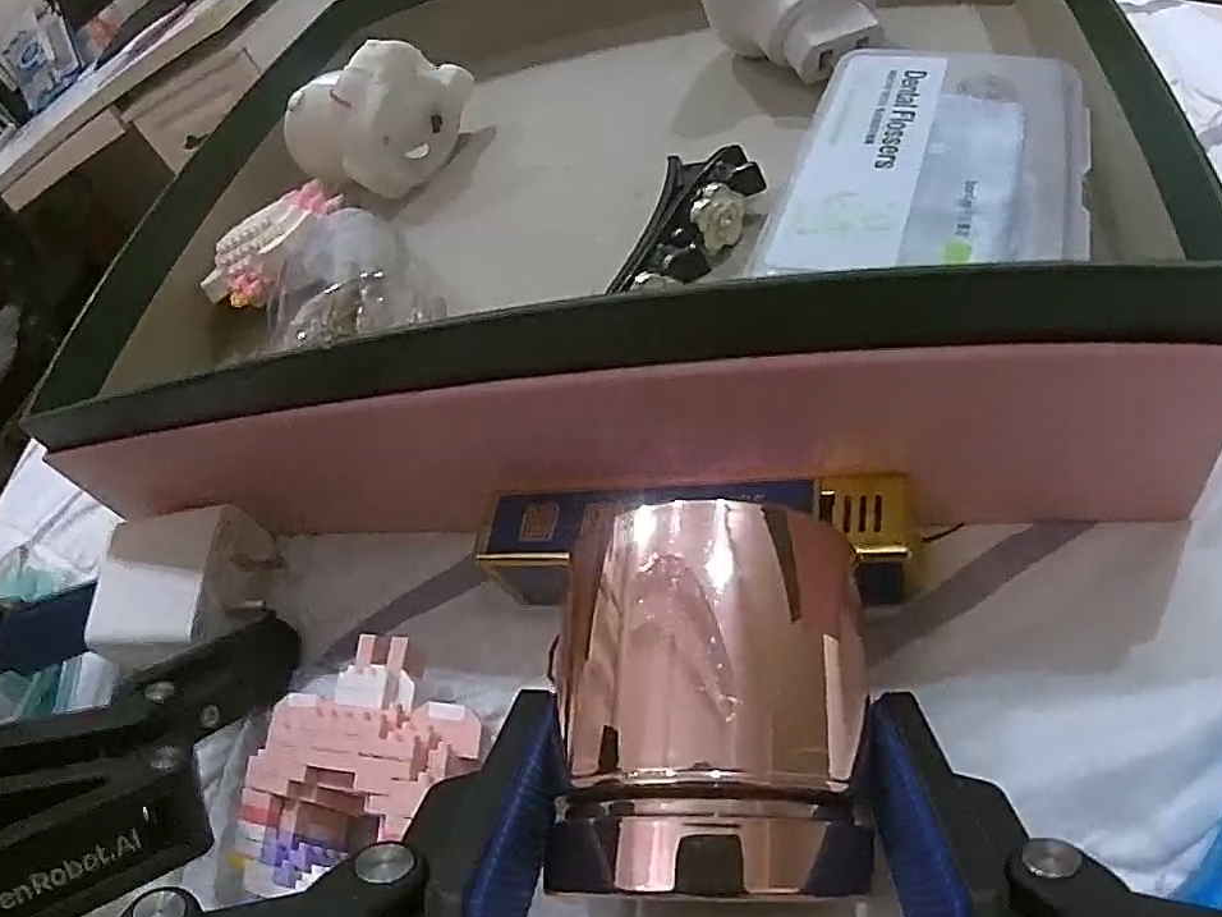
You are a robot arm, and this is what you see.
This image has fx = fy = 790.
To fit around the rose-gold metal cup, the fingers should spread 42 mm.
